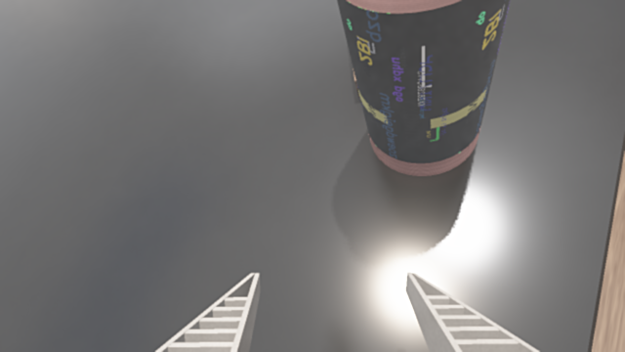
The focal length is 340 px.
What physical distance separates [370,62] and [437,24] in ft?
0.107

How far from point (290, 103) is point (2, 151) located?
12.20 inches

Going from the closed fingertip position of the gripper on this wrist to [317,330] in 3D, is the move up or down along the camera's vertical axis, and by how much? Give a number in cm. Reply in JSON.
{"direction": "down", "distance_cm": 4.2}

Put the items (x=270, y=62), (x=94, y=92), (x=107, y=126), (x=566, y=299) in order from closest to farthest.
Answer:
(x=566, y=299), (x=270, y=62), (x=107, y=126), (x=94, y=92)

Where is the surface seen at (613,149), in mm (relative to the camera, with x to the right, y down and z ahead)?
(163, -15, 185)

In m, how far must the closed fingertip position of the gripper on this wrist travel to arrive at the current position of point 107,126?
0.287

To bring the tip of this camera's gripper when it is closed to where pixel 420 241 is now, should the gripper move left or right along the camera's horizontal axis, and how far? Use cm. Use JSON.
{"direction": "right", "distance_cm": 5.2}

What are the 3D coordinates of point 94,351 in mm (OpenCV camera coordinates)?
(-136, 109, 213)

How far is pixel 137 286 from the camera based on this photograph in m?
0.227

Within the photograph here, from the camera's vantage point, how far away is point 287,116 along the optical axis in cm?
26.2

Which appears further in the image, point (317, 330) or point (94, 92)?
point (94, 92)

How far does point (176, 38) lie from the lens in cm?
35.8

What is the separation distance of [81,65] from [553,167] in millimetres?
457

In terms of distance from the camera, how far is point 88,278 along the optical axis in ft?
0.793

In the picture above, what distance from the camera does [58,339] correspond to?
225mm

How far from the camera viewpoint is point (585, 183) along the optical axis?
0.181 m

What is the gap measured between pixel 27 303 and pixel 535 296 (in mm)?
323

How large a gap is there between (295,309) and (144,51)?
1.044ft

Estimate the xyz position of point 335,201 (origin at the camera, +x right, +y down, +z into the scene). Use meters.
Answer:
(0.015, 0.016, 0.217)

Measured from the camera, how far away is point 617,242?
77.5cm

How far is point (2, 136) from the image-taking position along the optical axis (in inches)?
14.22

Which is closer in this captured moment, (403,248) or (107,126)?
(403,248)

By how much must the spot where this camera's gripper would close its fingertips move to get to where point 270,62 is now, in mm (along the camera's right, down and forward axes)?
(-44, -140, 168)

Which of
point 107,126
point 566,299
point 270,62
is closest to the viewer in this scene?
point 566,299

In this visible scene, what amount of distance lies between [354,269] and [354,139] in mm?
89

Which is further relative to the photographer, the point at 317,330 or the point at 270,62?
the point at 270,62

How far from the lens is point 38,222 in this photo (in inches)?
11.14
